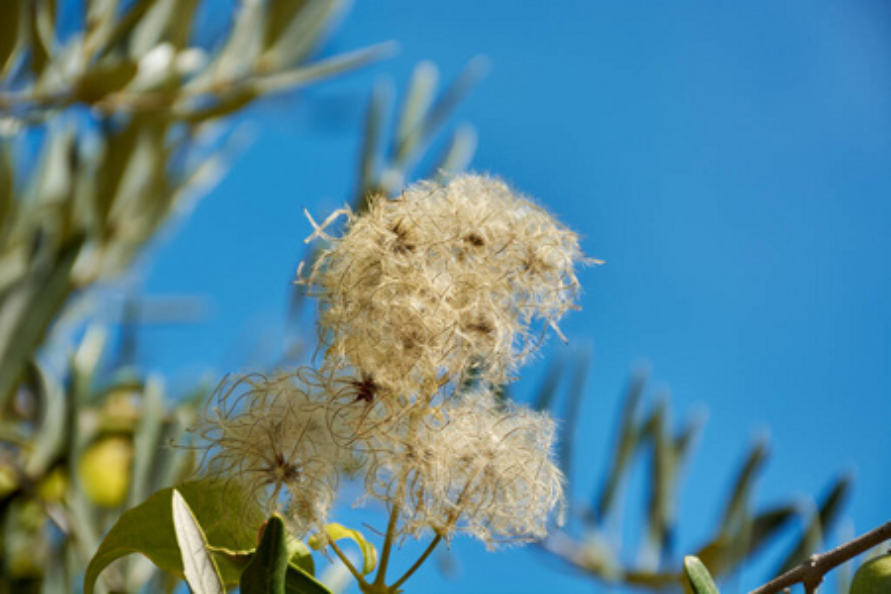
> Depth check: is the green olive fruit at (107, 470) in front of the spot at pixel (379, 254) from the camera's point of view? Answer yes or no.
No
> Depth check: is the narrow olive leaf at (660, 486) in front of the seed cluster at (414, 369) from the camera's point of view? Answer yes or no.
No
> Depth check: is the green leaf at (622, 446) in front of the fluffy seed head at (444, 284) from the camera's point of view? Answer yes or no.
No
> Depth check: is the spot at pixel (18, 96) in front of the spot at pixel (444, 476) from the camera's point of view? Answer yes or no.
No
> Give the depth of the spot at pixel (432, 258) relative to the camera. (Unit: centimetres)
About 28.8 centimeters
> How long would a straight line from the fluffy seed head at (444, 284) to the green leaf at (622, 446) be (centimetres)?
About 20.7 centimeters
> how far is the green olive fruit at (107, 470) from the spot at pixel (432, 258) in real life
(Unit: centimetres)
About 26.0 centimeters
